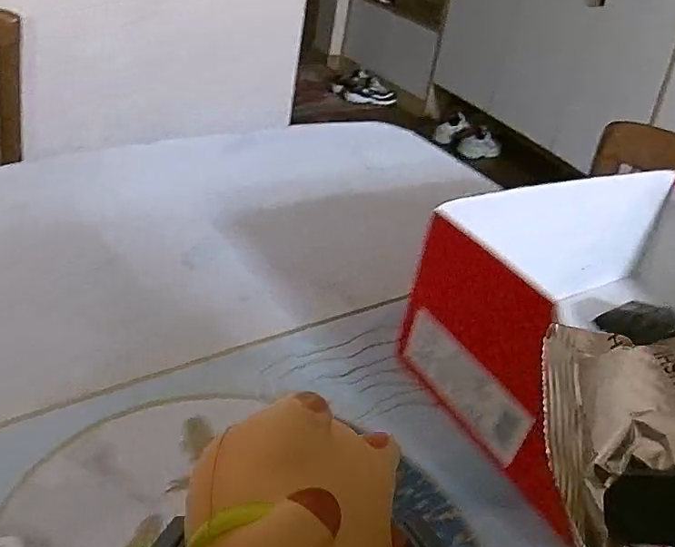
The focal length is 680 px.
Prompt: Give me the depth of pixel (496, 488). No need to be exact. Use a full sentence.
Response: The estimated depth of pixel (496, 488) from the camera is 36 cm.

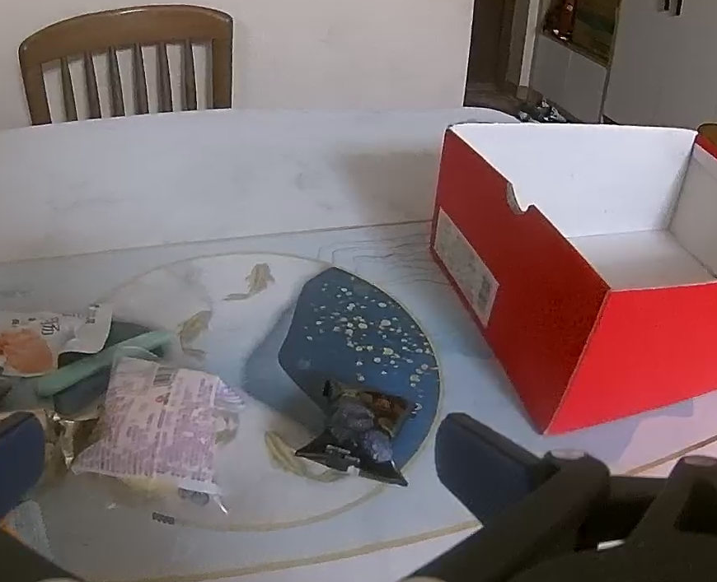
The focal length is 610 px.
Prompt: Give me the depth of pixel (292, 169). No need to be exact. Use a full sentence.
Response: The estimated depth of pixel (292, 169) from the camera is 61 cm.

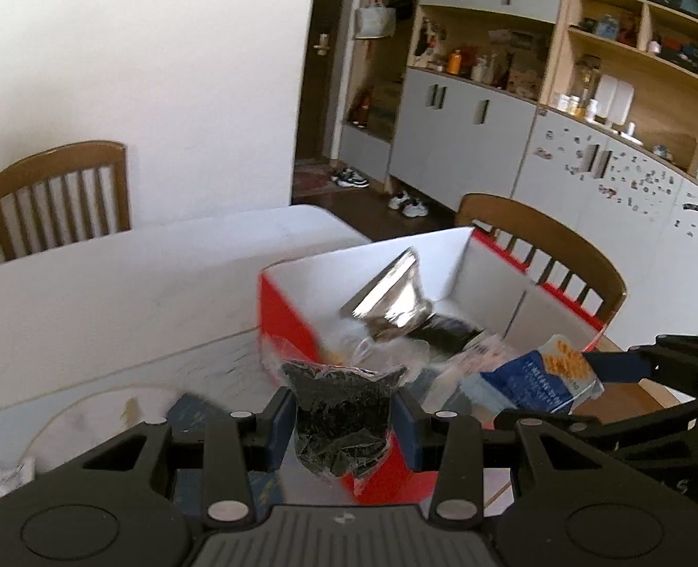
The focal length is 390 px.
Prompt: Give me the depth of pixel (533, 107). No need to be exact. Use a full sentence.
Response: The estimated depth of pixel (533, 107) from the camera is 171 cm.

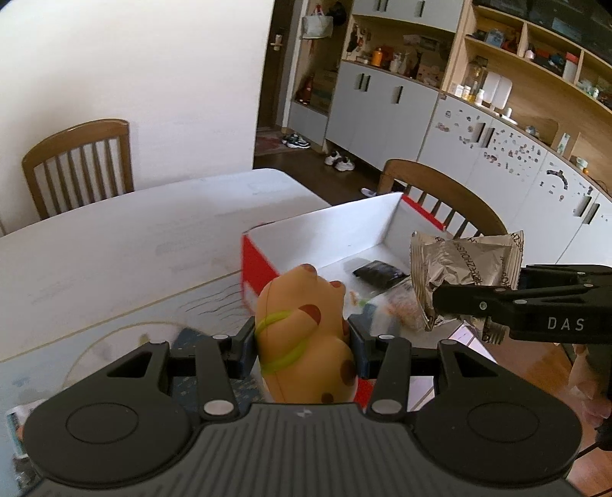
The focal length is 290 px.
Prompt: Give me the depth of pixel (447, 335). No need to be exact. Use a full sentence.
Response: The estimated depth of pixel (447, 335) from the camera is 36 cm.

